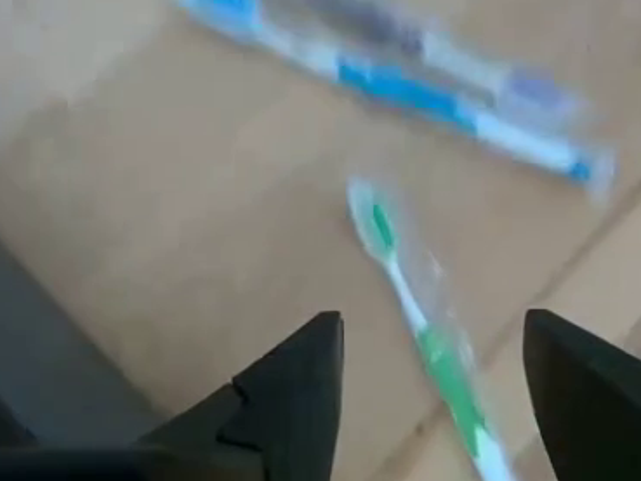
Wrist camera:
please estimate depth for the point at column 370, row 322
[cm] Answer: 23.2 centimeters
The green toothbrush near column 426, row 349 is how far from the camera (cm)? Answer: 23.4 centimeters
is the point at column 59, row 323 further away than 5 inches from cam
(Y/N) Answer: Y
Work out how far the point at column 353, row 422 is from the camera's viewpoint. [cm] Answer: 23.5 centimeters
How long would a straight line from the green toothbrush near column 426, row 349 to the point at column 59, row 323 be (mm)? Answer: 141 millimeters
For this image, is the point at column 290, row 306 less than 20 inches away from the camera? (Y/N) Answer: Y
